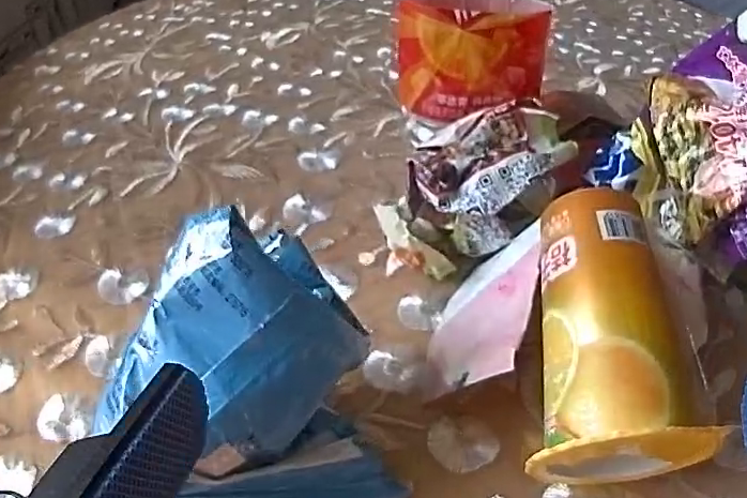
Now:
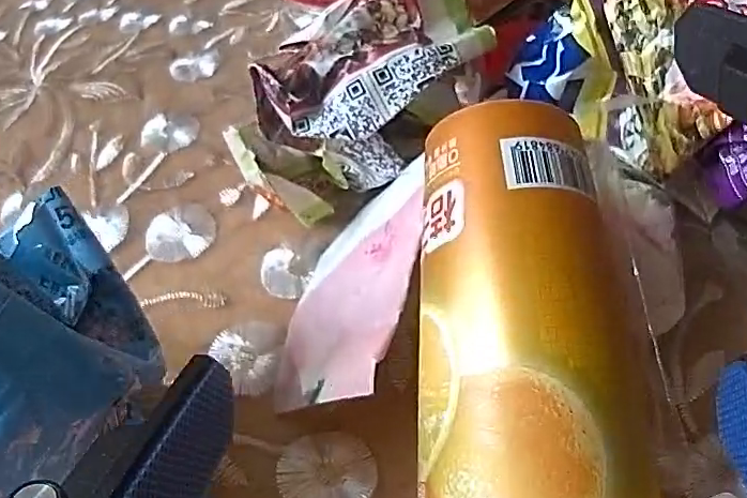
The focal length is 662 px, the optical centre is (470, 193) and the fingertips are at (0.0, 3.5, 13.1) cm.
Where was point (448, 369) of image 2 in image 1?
[570, 342]
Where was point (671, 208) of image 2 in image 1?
[697, 267]
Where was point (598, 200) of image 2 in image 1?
[654, 253]
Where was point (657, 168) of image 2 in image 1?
[687, 240]
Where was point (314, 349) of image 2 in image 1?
[454, 356]
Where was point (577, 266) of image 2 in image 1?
[648, 285]
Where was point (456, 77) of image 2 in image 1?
[550, 176]
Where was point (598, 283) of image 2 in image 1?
[661, 297]
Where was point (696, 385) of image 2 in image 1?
[718, 388]
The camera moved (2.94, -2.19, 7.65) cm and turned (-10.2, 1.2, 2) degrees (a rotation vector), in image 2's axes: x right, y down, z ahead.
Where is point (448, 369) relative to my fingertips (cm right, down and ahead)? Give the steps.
Match in image 1: (570, 342)
Lens distortion: small
Corrected for the turn = (570, 342) rotated by (10.2, -1.2, -2) degrees = (557, 218)
Disparity in y = 218 − 369 = -151 px
Pixels from centre = 218 − 193 = 25 px
Depth = (focal length × move down − pixels from centre × move ahead) ÷ disparity = (662 × (-2.19) − 25 × 7.65) ÷ (-151) = (-1449.78 − 191.25) ÷ (-151) = -1641.03 ÷ (-151) = 10.9 cm
Right of the camera = (x − centre x) × depth ÷ focal length = (448 − 470) × 10.9 ÷ 662 = -0.4 cm
Down from the camera = (y − centre y) × depth ÷ focal length = (369 − 193) × 10.9 ÷ 662 = 2.9 cm
From the fingertips = (right, down, depth) − fingertips = (-0.4, 2.9, 10.9) − (0.0, 3.5, 13.1) = (-0.4, -0.6, -2.2) cm
Is that point where the fingertips would close? maybe
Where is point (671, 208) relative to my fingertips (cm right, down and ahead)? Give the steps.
Match in image 1: (697, 267)
Lens distortion: small
Corrected for the turn = (697, 267) rotated by (10.2, -1.2, -2) degrees = (681, 141)
Disparity in y = 141 − 208 = -67 px
Pixels from centre = 141 − 193 = -52 px
Depth = (focal length × move down − pixels from centre × move ahead) ÷ disparity = (662 × (-2.19) − (-52) × 7.65) ÷ (-67) = (-1449.78 − (-397.8)) ÷ (-67) = -1051.98 ÷ (-67) = 15.7 cm
Right of the camera = (x − centre x) × depth ÷ focal length = (671 − 470) × 15.7 ÷ 662 = 4.8 cm
Down from the camera = (y − centre y) × depth ÷ focal length = (208 − 193) × 15.7 ÷ 662 = 0.4 cm
From the fingertips = (right, down, depth) − fingertips = (4.8, 0.4, 15.7) − (0.0, 3.5, 13.1) = (4.8, -3.1, 2.6) cm
Is that point where the fingertips would close? no
